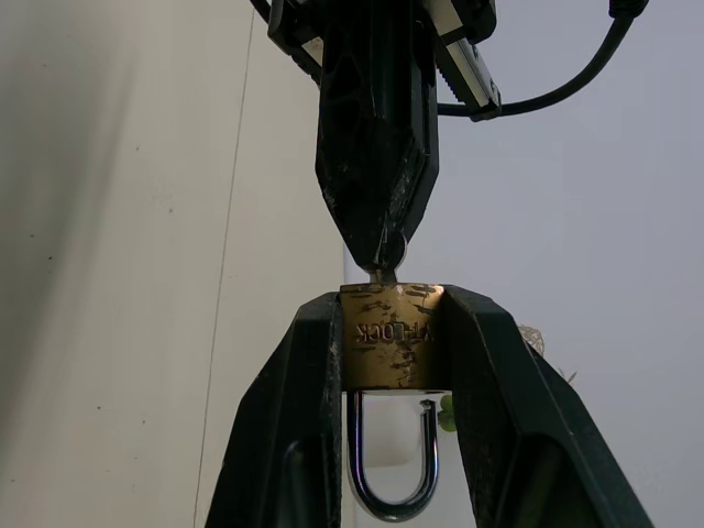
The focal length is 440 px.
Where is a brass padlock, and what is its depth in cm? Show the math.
Location: (393, 352)
Edge pixels: (392, 284), (392, 388)
Size in pixels = 388 - 284 = 104 px
True size ≈ 2.2 cm
Depth = focal length · true size / size in pixels = 440 · 2.2 / 104 = 9.3 cm
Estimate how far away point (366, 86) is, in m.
0.102
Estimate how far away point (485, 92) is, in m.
0.148
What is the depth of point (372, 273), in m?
0.103
